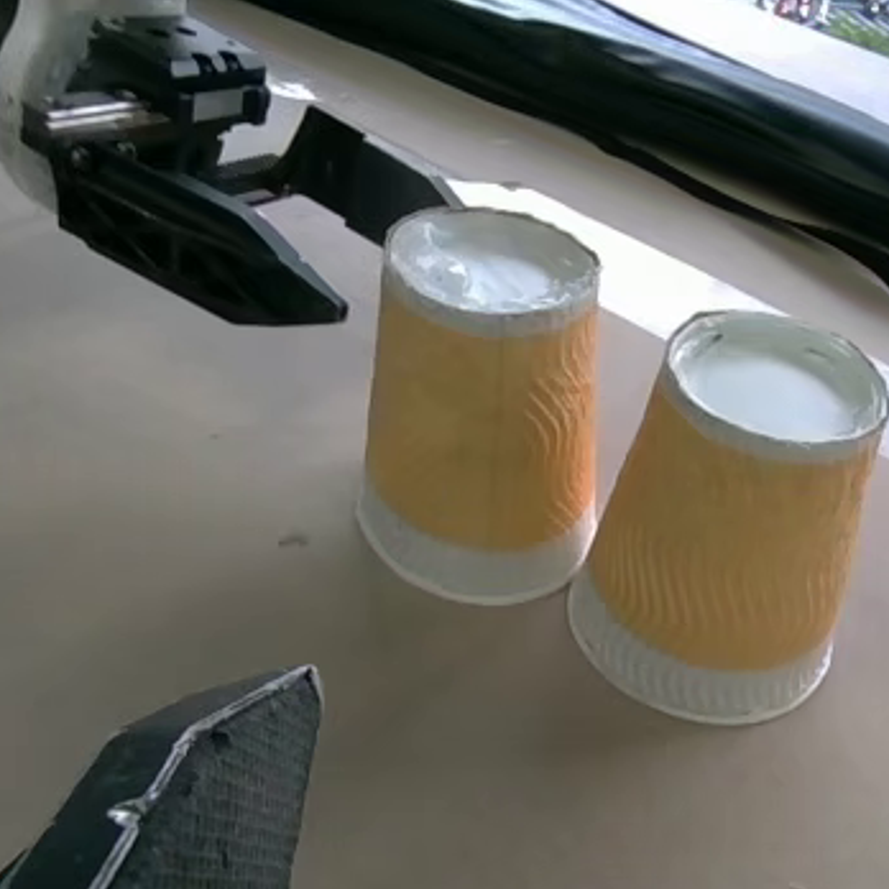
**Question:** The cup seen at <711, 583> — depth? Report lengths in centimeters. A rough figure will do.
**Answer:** Its depth is about 25 centimeters.

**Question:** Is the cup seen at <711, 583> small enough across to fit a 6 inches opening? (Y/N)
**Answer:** Y

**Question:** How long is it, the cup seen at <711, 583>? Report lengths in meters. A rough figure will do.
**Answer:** I'd say 0.10 meters.

